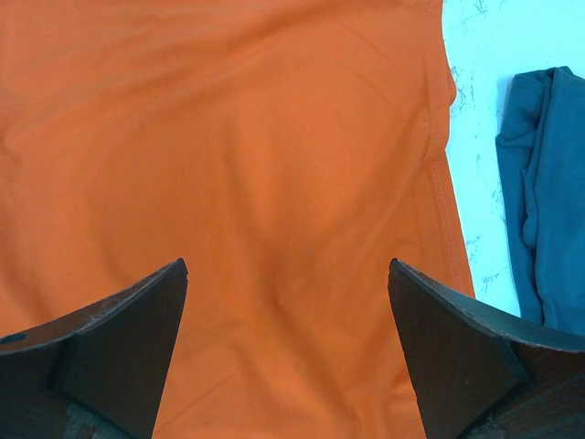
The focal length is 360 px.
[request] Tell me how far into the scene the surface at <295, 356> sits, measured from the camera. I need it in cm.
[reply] about 25.9cm
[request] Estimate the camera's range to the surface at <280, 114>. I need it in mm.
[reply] about 297mm
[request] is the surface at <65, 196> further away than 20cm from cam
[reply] yep
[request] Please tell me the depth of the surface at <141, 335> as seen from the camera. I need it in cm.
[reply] about 10.4cm
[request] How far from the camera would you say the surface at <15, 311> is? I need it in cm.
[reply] about 24.5cm
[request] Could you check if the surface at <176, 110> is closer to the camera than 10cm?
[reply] nope
